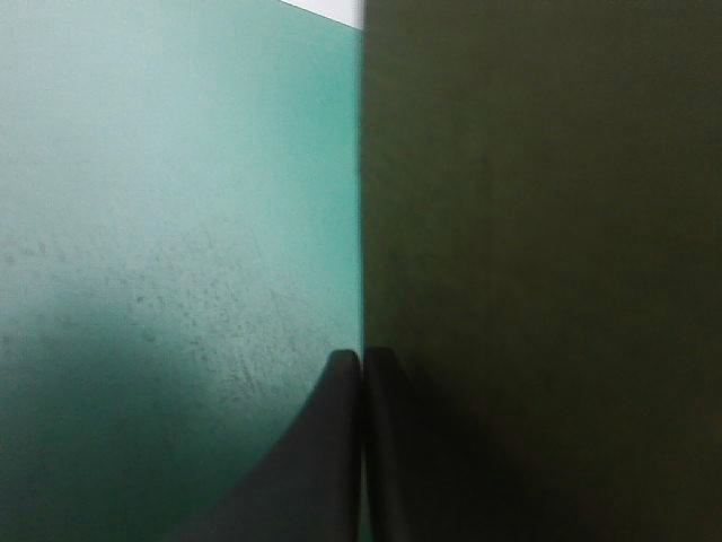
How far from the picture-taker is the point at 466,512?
0.063 m

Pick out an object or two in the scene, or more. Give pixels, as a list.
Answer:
- board (542, 226)
- arch (519, 226)

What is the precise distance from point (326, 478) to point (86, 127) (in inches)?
15.35

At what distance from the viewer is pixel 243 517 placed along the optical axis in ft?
0.204

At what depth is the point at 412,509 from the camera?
0.063m

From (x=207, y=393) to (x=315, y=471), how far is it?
324 millimetres

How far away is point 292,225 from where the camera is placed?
1.690ft

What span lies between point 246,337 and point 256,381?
0.113ft

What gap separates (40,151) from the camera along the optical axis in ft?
1.183

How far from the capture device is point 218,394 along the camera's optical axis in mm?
381

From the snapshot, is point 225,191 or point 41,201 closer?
point 41,201

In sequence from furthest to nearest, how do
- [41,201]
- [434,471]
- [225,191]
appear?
1. [225,191]
2. [41,201]
3. [434,471]

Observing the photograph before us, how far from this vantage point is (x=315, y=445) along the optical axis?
0.261 ft

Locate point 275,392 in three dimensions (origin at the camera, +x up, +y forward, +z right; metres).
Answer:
(-0.111, 0.417, -0.060)

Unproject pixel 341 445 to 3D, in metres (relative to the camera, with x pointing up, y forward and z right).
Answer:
(-0.029, 0.080, -0.002)

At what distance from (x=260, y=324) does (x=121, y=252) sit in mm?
118

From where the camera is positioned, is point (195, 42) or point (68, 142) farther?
point (195, 42)

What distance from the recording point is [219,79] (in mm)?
535
